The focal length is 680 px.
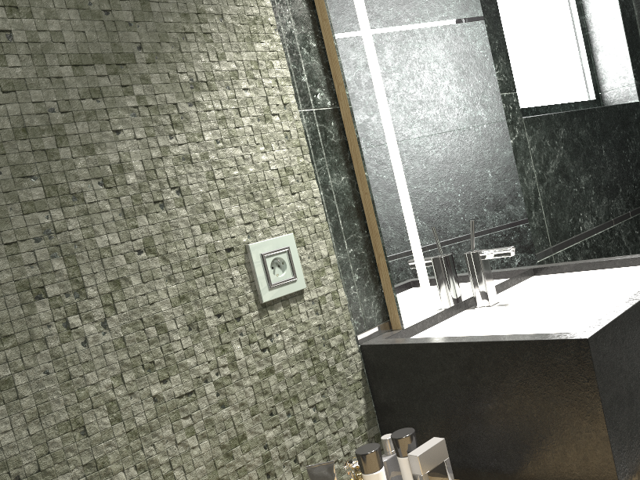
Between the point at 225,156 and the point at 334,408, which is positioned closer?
the point at 225,156

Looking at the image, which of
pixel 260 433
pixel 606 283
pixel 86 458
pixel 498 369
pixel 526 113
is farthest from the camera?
pixel 526 113

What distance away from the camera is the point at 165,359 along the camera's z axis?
1.36 meters

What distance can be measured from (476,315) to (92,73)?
106cm

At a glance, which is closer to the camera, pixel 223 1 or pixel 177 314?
pixel 177 314

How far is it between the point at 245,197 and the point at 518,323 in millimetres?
833

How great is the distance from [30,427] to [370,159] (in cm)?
92

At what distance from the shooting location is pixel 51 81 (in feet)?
4.23

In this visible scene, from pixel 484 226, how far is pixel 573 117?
855 millimetres

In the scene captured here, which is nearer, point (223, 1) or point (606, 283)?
point (223, 1)

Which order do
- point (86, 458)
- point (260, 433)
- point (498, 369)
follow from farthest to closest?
point (260, 433) > point (498, 369) > point (86, 458)

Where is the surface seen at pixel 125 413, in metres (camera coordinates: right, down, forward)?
(-0.34, 0.31, 1.30)

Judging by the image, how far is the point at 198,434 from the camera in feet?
4.54

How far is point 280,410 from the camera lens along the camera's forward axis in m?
1.51

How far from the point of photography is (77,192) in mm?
1295

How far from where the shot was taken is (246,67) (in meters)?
1.55

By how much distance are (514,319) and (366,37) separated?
0.85 metres

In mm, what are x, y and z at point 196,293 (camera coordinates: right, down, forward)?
(-237, 104, 1415)

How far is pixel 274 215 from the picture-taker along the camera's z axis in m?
1.56

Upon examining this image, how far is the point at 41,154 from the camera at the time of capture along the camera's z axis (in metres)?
1.26

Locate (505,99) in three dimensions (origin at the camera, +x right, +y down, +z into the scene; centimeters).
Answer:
(62, -48, 223)

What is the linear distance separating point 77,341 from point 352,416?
656 mm

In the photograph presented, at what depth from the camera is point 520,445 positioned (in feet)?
4.52
